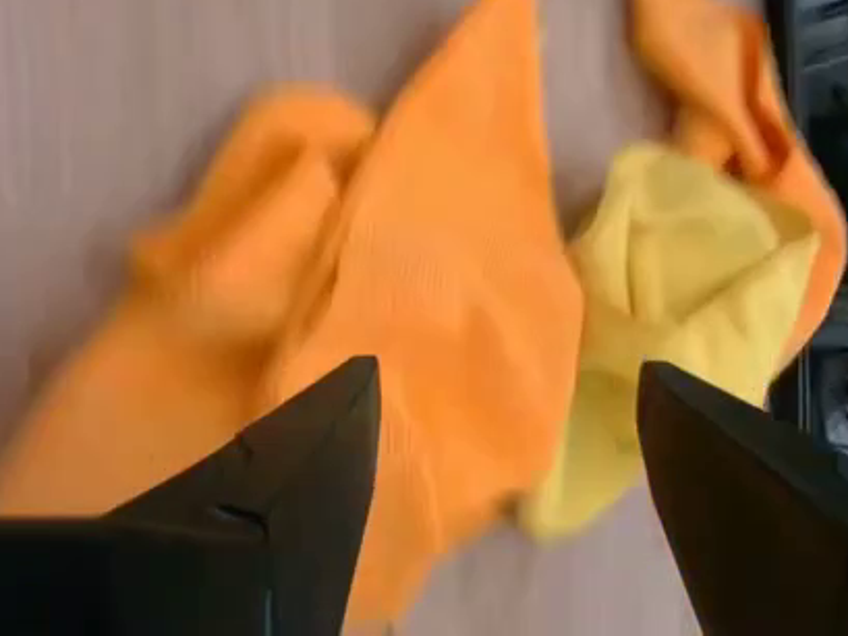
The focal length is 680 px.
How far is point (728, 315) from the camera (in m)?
0.28
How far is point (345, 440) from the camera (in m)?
0.08
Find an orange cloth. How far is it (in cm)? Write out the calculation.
Location: (361, 241)
Edge pixels: (195, 199), (560, 429)
Apparent size = sqrt((560 - 195)**2 + (429 - 199)**2) = 431 px
Actual size ~ 13.3 cm
Depth = focal length * actual size / apparent size = 680 * 13.3 / 431 = 21.0 cm
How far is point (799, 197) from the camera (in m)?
0.36
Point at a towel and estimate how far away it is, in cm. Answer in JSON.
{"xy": [712, 241], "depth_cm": 28.7}
